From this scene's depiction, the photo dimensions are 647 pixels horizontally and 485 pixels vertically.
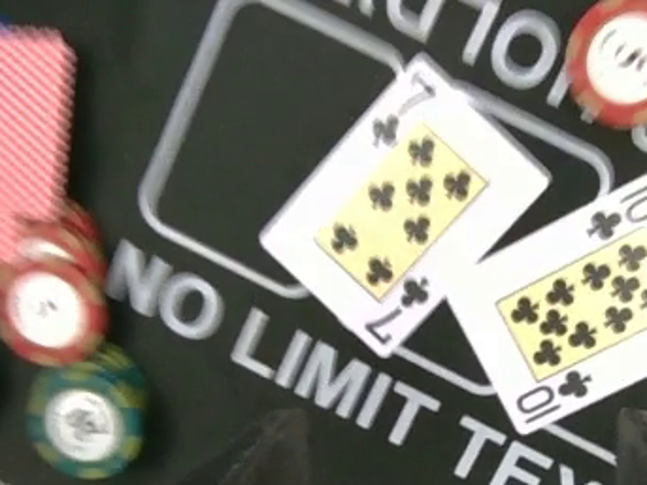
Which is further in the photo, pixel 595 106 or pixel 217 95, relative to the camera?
pixel 217 95

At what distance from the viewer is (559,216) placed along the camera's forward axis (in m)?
0.278

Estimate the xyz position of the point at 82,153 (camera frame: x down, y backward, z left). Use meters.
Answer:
(-0.031, -0.326, 0.087)

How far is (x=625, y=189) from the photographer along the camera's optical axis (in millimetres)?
271

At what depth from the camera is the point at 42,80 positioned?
1.050 ft

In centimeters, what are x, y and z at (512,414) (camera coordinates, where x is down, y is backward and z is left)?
(6.2, -28.6, -6.8)

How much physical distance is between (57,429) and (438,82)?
0.185 metres

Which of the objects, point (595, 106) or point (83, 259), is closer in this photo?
point (595, 106)

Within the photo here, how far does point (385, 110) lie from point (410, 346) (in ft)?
0.275

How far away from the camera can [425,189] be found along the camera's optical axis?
290mm

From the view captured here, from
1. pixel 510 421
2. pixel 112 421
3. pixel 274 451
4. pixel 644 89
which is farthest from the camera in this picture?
pixel 112 421

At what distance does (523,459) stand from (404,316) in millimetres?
68

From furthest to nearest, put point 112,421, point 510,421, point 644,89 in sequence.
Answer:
point 112,421, point 510,421, point 644,89

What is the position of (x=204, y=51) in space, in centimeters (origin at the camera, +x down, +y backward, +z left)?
(-6.6, -30.8, 4.0)

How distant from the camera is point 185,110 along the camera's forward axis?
31.2cm

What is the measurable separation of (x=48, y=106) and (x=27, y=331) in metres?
0.081

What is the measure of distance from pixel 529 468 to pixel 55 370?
17.6cm

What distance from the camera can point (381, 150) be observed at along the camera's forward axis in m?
0.294

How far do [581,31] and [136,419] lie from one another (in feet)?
0.671

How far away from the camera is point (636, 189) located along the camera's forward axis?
27.0cm

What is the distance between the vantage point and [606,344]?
275mm

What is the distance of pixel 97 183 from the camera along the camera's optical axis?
0.325m

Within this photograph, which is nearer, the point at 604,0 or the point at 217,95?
the point at 604,0
